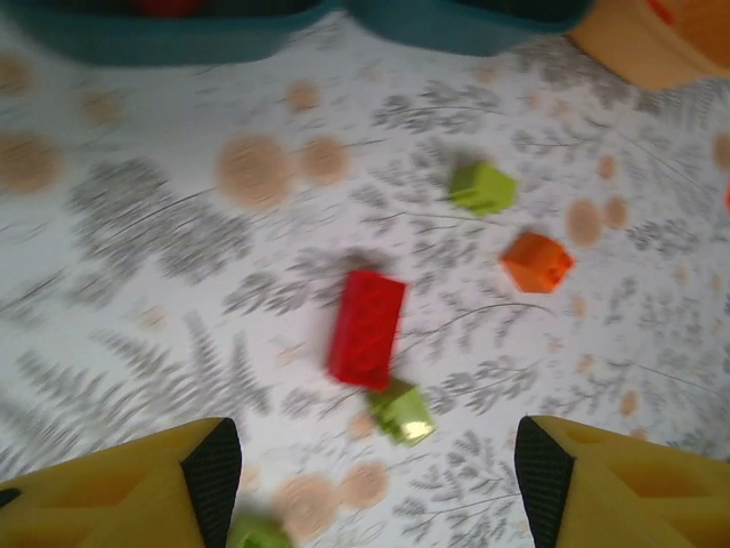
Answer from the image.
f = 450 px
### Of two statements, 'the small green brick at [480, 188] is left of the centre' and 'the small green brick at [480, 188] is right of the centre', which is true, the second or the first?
the second

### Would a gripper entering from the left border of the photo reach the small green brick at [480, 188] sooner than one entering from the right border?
no

